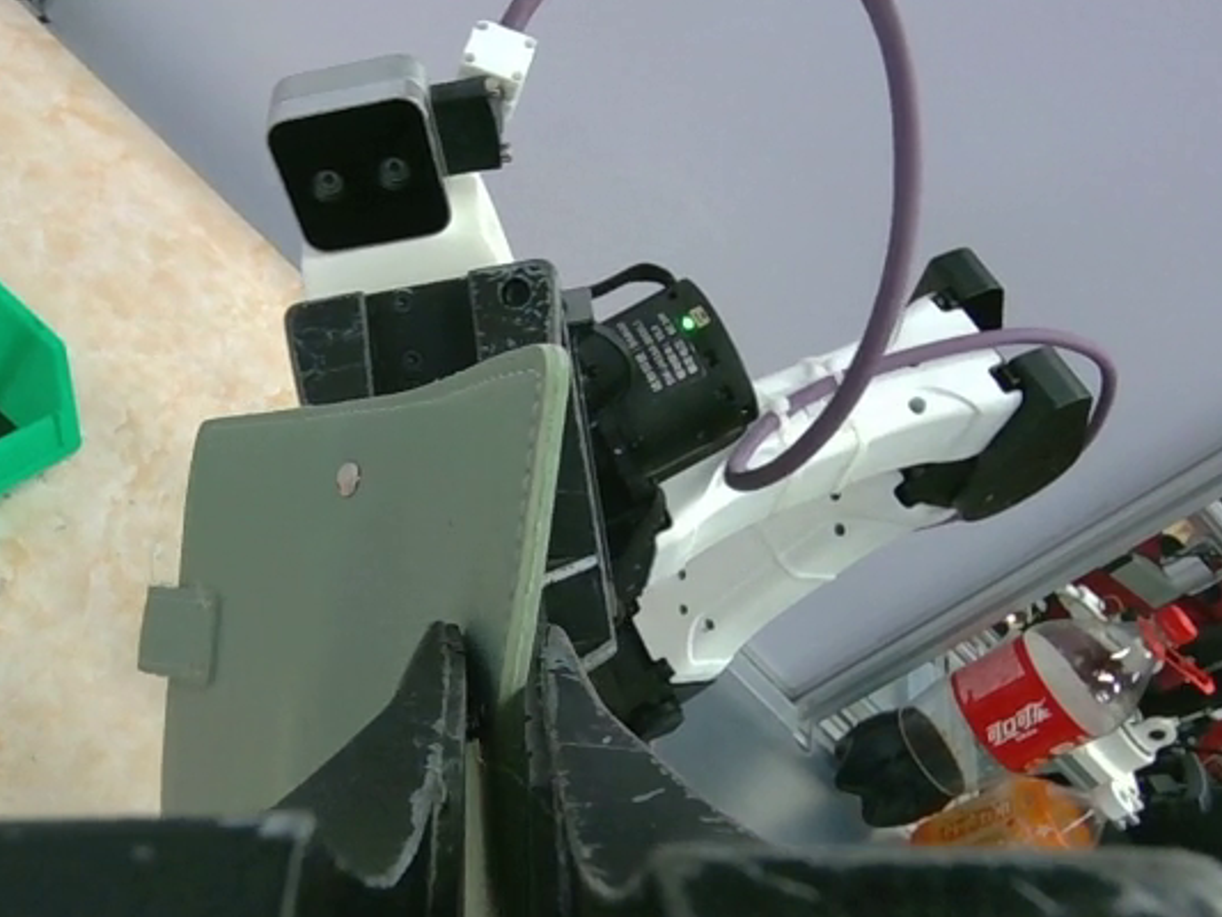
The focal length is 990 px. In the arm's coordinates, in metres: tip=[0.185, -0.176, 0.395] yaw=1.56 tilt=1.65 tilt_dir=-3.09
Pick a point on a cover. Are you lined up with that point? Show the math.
Cover: at (349, 574)
Where the gripper would land if lowered vertically: below the image
Gap right in the image ≈ -0.017 m
Gap up in the image ≈ 0.018 m
Image right, in the arm's axes = (cos(yaw), sin(yaw)) = (cos(1.56), sin(1.56)) = (0.011, 1.000)
Image up, in the arm's axes = (-sin(yaw), cos(yaw)) = (-1.000, 0.011)
Move = gap right × image right + gap up × image up = -0.017 × (0.011, 1.000) + 0.018 × (-1.000, 0.011) = (-0.018, -0.017) m
Goal = tip + move = (0.185, -0.176) + (-0.018, -0.017) = (0.167, -0.193) m
Distance to move = √((-0.018)² + (-0.017)²) = 0.025 m
Lined up (within 0.02 m)? 0.025 ≥ 0.02, so no
